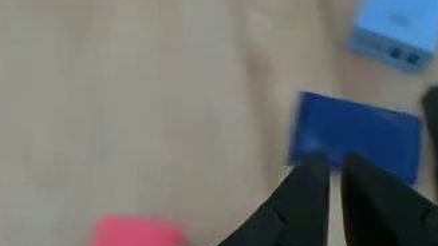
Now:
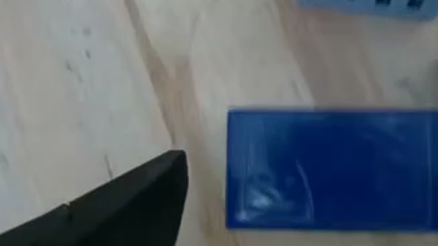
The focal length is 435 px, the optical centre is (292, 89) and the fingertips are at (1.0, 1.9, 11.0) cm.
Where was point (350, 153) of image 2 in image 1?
[367, 127]
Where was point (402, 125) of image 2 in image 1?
[398, 119]
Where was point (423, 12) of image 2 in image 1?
[416, 65]
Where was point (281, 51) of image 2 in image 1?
[328, 68]
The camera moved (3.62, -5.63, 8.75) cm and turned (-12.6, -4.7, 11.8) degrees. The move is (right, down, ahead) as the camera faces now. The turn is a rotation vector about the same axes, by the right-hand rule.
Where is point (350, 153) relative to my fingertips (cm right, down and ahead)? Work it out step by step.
Same point in image 1: (367, 127)
Lens distortion: small
Without the rotation = (367, 127) rotated by (12.6, 4.7, -11.8) degrees = (401, 11)
Parallax in y = 11 − 153 = -142 px
Pixels from centre = 11 − 89 = -78 px
Depth = (focal length × move down − pixels from centre × move ahead) ÷ parallax = (435 × (-5.63) − (-78) × 8.75) ÷ (-142) = (-2449.05 − (-682.5)) ÷ (-142) = -1766.55 ÷ (-142) = 12.4 cm
Right of the camera = (x − centre x) × depth ÷ focal length = (350 − 292) × 12.4 ÷ 435 = 1.7 cm
Down from the camera = (y − centre y) × depth ÷ focal length = (153 − 89) × 12.4 ÷ 435 = 1.8 cm
Offset = (right, down, depth) − fingertips = (1.7, 1.8, 12.4) − (1.0, 1.9, 11.0) = (0.7, -0.1, 1.4) cm
Between the fingers? maybe
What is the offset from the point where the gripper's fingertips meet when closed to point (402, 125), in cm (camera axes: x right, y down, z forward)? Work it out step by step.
Same point in image 1: (398, 119)
Lens distortion: small
Without the rotation = (398, 119) rotated by (12.6, 4.7, -11.8) degrees = (432, -4)
Parallax in y = -4 − 125 = -129 px
Pixels from centre = -4 − 89 = -93 px
Depth = (focal length × move down − pixels from centre × move ahead) ÷ parallax = (435 × (-5.63) − (-93) × 8.75) ÷ (-129) = (-2449.05 − (-813.75)) ÷ (-129) = -1635.3 ÷ (-129) = 12.7 cm
Right of the camera = (x − centre x) × depth ÷ focal length = (402 − 292) × 12.7 ÷ 435 = 3.2 cm
Down from the camera = (y − centre y) × depth ÷ focal length = (125 − 89) × 12.7 ÷ 435 = 1.1 cm
Offset = (right, down, depth) − fingertips = (3.2, 1.1, 12.7) − (1.0, 1.9, 11.0) = (2.2, -0.8, 1.7) cm
Between the fingers? no
